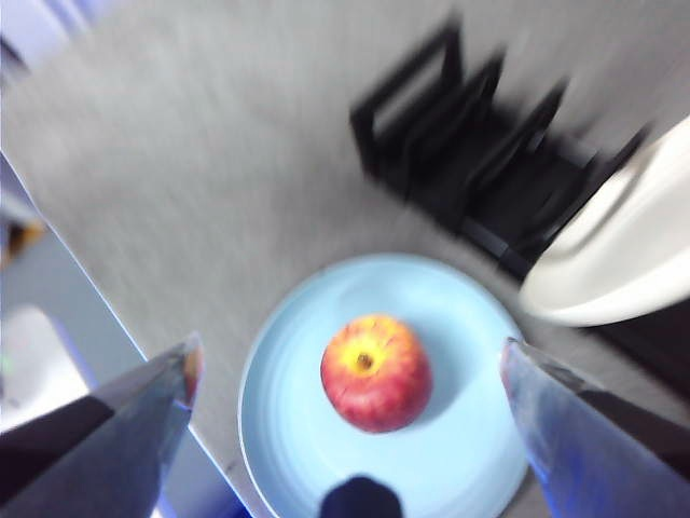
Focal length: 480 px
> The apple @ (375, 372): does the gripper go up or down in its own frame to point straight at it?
The gripper should go down.
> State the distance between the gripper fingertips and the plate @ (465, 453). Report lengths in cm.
Around 22.8 cm to the plate @ (465, 453).
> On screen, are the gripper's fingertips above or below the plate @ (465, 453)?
In the image, the gripper's fingertips are above the plate @ (465, 453).
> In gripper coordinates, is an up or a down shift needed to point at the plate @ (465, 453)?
Shift down.
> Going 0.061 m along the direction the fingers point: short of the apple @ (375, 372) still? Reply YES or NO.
YES
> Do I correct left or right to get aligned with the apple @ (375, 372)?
From what I can see, right.
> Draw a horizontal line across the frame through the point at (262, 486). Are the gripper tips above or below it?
The gripper tips appear above the point at (262, 486) in the frame.
